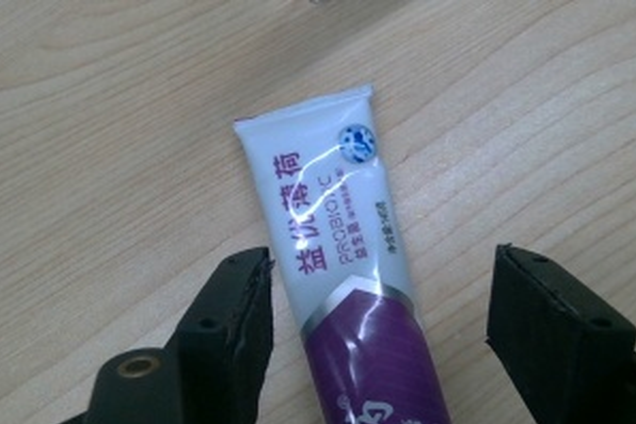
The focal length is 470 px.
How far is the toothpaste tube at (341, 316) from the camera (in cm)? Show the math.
Actual span ≈ 3.2 cm
Edges: (302, 326), (409, 300)
Span in the image = √((409 − 302)² + (326 − 300)²) = 110 px
Distance from the camera = focal length × actual span ÷ span in the image = 470 × 3.2 ÷ 110 = 13.7 cm
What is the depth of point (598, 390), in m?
0.072
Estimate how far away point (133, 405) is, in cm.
6.1
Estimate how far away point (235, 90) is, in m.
0.161
